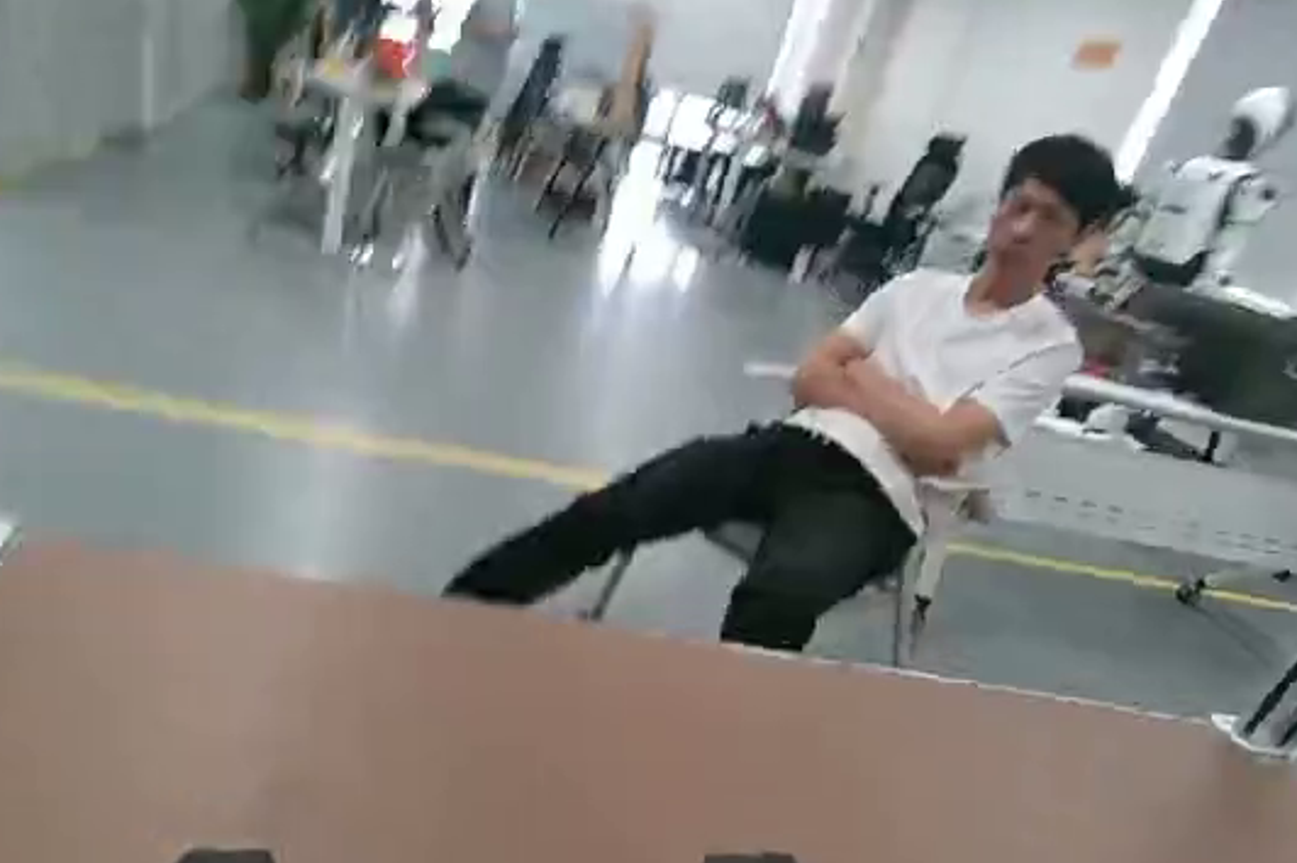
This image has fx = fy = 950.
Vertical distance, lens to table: 409 mm.
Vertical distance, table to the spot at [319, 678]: 0 mm.
